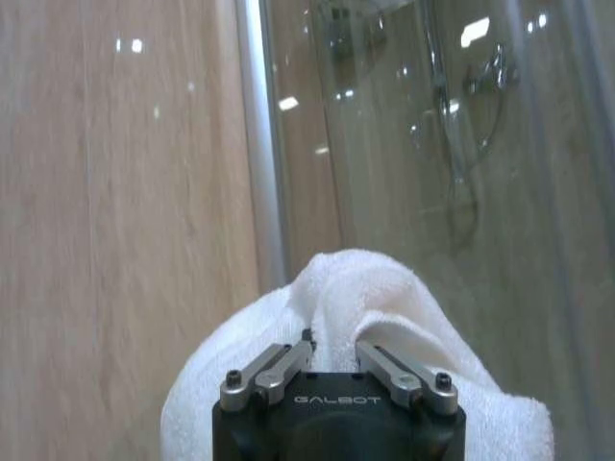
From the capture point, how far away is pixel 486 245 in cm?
114.9

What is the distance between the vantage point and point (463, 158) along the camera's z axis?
1.195m

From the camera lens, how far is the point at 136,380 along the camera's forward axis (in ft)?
0.870

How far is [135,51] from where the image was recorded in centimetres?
31.0

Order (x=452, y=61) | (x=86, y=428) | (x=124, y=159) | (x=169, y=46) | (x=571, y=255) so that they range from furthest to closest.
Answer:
(x=452, y=61) > (x=571, y=255) > (x=169, y=46) > (x=124, y=159) > (x=86, y=428)

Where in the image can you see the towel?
[370, 318]

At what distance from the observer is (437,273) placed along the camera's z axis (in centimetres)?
119.7

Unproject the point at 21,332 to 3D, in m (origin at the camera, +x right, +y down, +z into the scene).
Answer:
(-0.180, 0.046, 0.197)

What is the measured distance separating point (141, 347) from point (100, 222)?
8.6 cm

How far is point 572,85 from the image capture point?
3.588ft

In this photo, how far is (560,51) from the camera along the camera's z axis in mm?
1114

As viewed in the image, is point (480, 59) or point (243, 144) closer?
point (243, 144)

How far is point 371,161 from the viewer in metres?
1.316

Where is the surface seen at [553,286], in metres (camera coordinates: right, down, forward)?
(0.835, 0.135, 1.070)

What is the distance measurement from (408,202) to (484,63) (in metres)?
0.475

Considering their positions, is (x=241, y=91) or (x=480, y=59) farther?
(x=480, y=59)

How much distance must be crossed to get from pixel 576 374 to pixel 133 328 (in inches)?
51.77

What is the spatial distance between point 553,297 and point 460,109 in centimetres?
59.8
